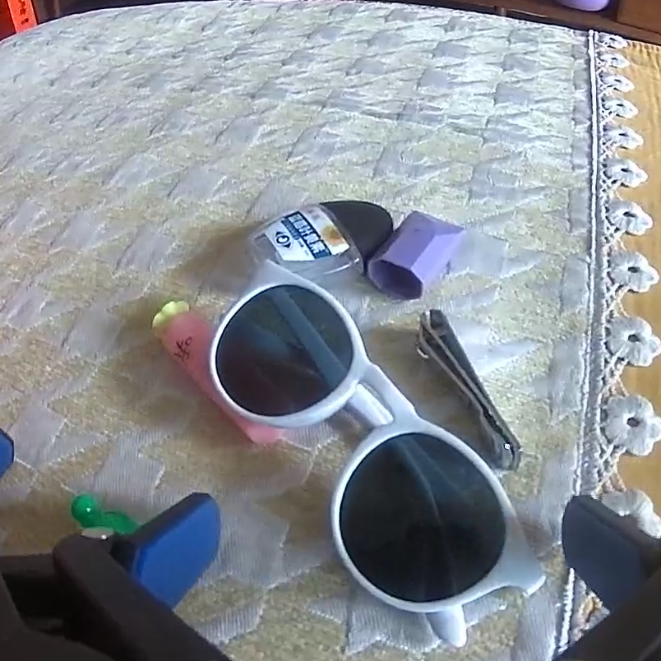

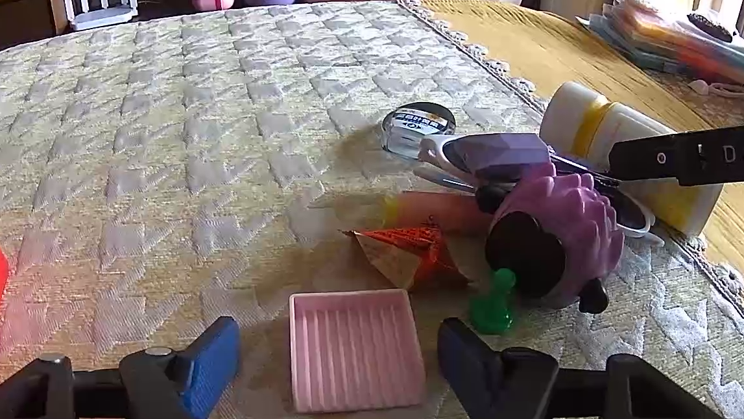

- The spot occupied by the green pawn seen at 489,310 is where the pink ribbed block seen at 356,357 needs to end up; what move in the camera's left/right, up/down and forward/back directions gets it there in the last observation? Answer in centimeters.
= 4.9 to the right, 1.3 up and 0.8 forward
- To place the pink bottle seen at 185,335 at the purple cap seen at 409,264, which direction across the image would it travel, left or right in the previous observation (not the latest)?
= right
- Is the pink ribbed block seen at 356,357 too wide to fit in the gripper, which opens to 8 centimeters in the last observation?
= no
